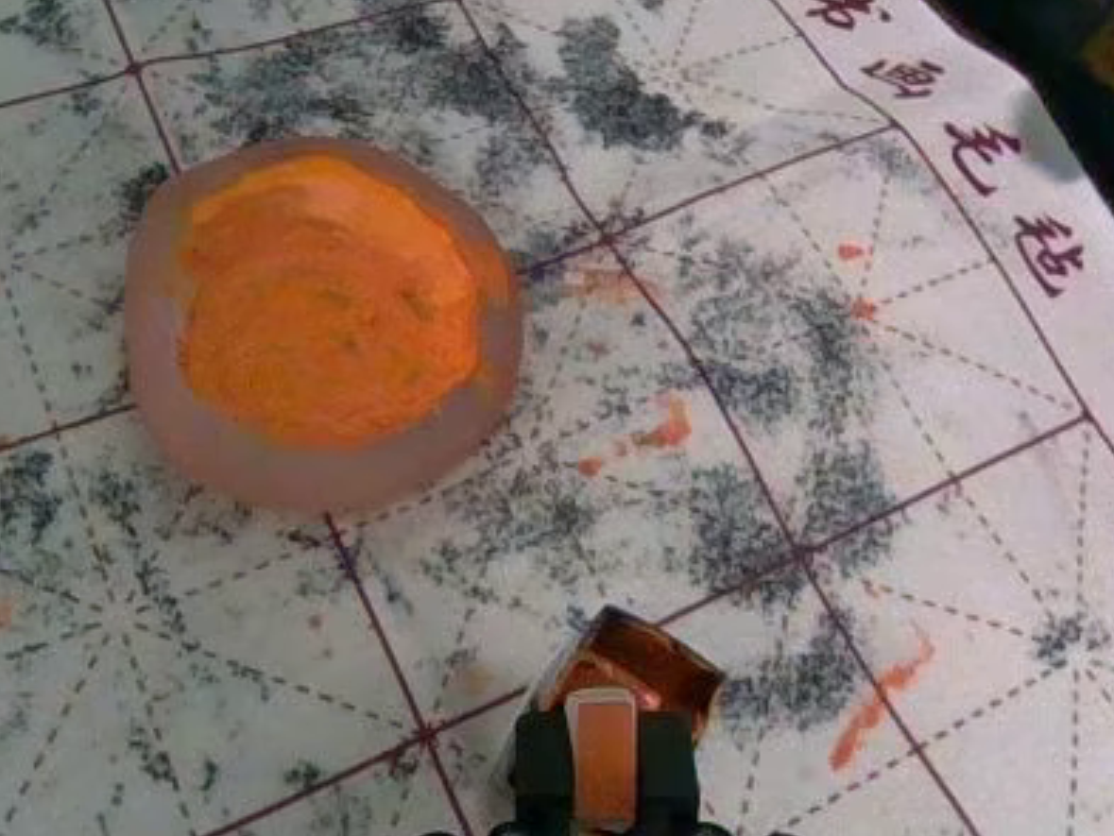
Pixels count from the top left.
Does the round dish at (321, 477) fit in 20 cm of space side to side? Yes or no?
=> Yes
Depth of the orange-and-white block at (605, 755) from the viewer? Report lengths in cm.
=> 15.2 cm
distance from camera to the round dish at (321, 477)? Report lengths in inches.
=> 9.7 in
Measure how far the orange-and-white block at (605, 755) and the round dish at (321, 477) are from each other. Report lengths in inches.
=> 4.5 in
